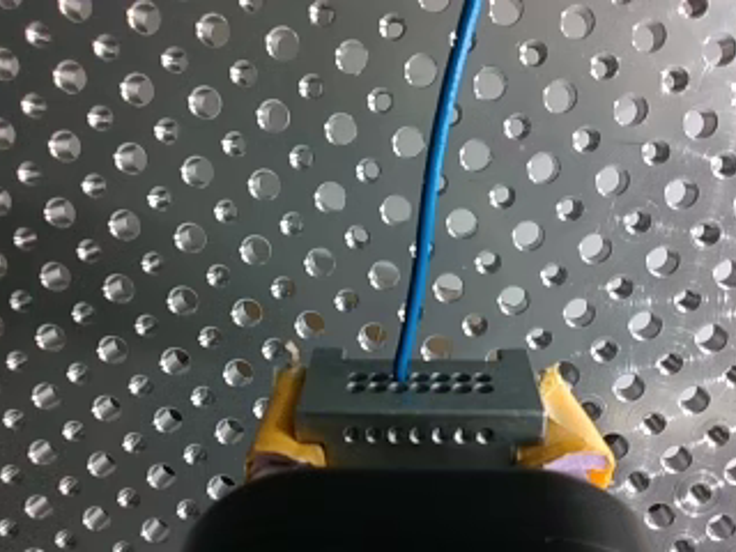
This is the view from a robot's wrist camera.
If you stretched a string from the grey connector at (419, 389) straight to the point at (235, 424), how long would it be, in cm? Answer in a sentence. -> The 3D distance between the grey connector at (419, 389) and the point at (235, 424) comes to 13.1 centimeters.
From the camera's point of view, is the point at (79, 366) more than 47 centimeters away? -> no
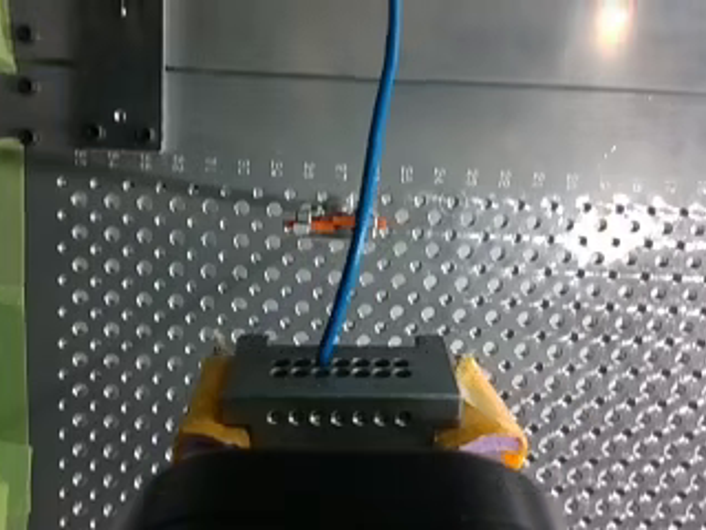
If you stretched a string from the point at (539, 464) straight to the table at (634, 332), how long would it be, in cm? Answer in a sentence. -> The 3D distance between the point at (539, 464) and the table at (634, 332) comes to 10.3 centimeters.
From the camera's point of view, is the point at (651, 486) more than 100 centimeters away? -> no
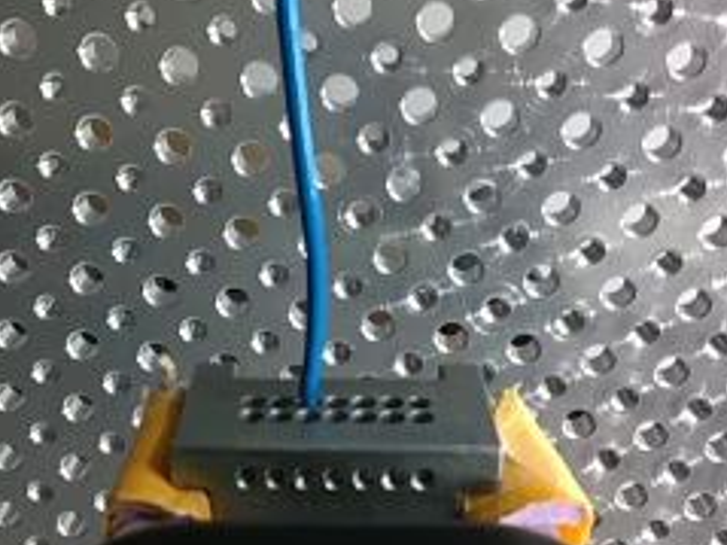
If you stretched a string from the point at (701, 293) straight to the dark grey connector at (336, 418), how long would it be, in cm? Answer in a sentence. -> The 3D distance between the point at (701, 293) and the dark grey connector at (336, 418) comes to 15.9 centimeters.
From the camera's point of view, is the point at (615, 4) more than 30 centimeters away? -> no
